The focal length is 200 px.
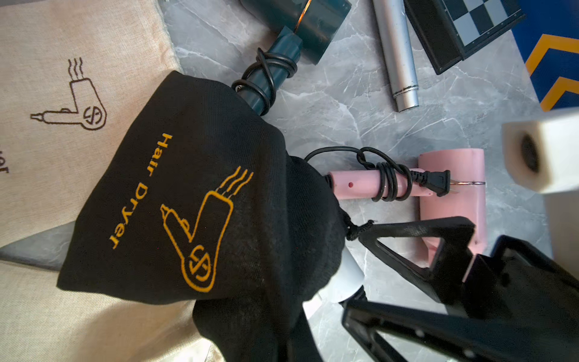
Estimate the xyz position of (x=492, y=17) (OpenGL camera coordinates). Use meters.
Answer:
(0.311, 0.222, -0.301)

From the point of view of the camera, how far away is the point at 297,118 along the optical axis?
0.862ft

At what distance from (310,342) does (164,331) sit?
7.60 inches

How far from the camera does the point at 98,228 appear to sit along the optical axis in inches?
6.54

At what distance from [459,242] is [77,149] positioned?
351 millimetres

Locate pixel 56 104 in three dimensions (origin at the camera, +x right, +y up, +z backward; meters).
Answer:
(-0.225, 0.068, -0.201)

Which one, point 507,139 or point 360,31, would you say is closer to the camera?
point 360,31

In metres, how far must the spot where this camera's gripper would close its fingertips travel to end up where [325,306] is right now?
0.197

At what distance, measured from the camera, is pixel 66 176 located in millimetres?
200

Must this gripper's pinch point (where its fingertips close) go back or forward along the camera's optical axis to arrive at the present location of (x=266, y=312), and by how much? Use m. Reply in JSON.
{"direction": "back", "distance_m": 0.020}

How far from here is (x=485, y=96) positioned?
1.120 ft

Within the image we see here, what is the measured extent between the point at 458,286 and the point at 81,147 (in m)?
0.359

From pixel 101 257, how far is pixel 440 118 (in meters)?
0.442

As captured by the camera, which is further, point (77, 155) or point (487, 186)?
point (487, 186)

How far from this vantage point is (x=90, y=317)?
191 millimetres

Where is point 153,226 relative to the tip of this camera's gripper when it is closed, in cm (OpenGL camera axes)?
(-8.9, 2.0, -4.4)

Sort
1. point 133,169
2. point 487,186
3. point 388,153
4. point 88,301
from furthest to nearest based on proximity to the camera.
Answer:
point 487,186
point 388,153
point 88,301
point 133,169

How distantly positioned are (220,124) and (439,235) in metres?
0.184

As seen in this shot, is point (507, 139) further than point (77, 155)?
Yes

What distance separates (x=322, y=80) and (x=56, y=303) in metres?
0.358

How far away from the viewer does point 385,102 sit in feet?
0.968

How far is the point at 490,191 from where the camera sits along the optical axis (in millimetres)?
330

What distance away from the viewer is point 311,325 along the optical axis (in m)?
0.250

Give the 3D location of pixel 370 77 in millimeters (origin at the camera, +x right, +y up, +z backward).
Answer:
(126, 135, -292)

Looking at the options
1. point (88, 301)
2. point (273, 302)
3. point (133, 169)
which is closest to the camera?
point (273, 302)

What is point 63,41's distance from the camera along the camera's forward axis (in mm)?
205

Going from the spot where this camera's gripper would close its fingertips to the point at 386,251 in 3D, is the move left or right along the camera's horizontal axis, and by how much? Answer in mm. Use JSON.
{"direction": "right", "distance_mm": 89}
